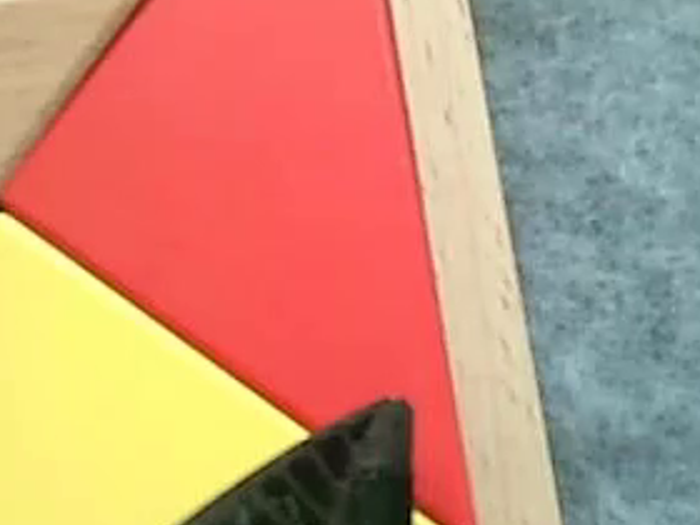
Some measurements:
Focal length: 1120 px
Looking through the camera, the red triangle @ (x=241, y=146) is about 137 mm away.
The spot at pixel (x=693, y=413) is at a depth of 136 mm.
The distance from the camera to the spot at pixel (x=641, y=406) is 137 mm.
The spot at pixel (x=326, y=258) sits 134 mm from the camera.
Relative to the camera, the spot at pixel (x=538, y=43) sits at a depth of 144 mm.
